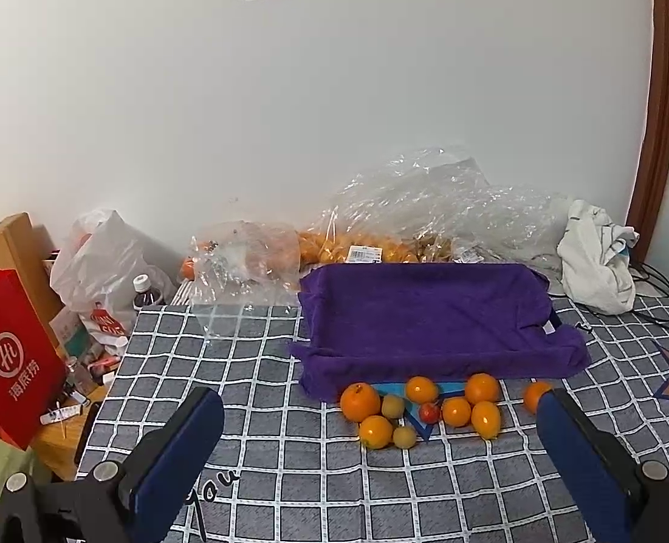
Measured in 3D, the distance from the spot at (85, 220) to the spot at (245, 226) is 43 cm.
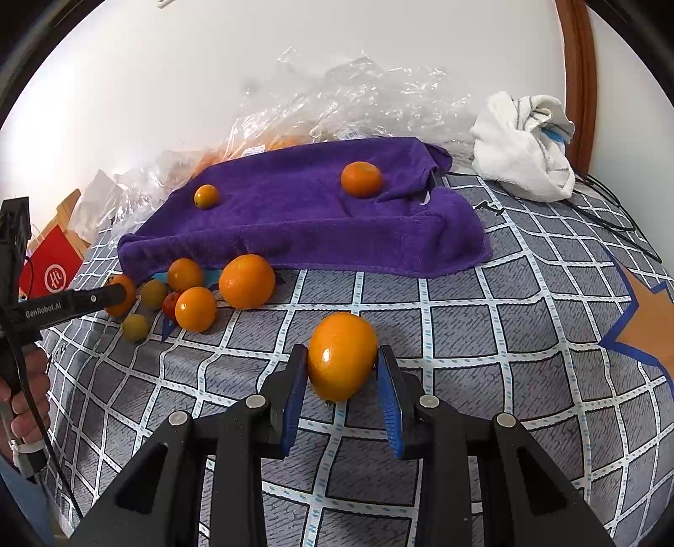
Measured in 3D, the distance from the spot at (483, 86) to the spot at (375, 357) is 51 cm.
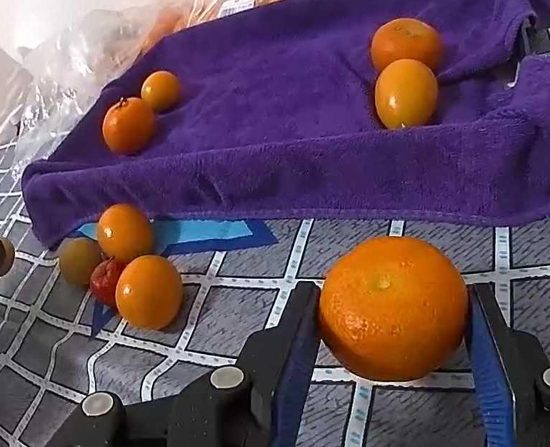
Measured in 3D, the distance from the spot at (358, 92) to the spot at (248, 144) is 7 cm.
